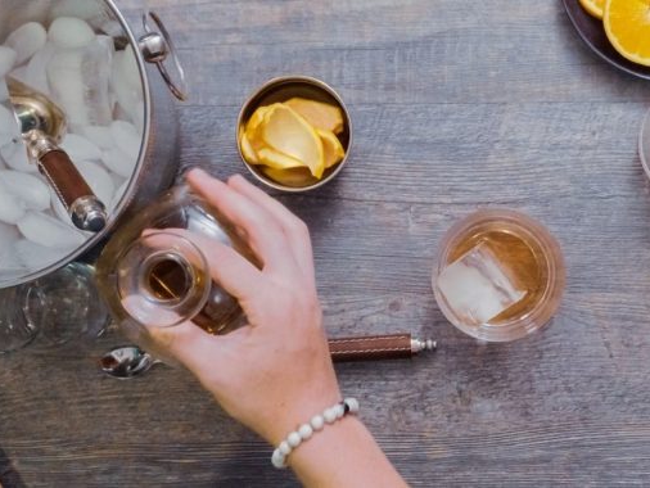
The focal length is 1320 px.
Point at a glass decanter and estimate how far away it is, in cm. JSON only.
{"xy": [168, 269], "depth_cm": 71.4}
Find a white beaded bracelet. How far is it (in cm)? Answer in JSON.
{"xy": [312, 428], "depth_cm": 73.5}
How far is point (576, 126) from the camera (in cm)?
85.2
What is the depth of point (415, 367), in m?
0.84
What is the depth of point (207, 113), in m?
0.84
